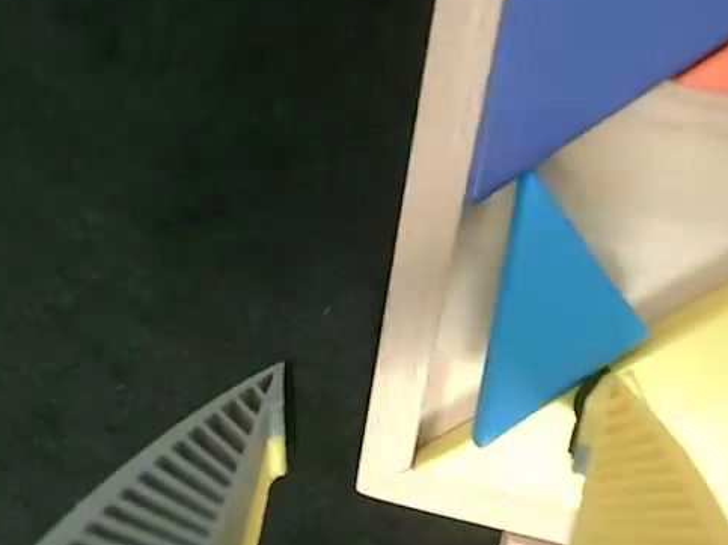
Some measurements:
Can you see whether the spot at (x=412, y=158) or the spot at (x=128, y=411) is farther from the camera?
spot at (x=128, y=411)
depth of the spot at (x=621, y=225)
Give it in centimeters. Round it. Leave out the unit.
12
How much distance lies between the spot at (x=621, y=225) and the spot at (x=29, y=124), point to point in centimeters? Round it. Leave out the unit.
11
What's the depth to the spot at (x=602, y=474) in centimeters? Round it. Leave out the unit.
10
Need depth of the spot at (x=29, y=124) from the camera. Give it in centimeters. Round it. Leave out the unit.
13
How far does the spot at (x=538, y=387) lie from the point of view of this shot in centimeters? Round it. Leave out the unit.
12
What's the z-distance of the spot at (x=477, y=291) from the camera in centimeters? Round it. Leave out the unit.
12
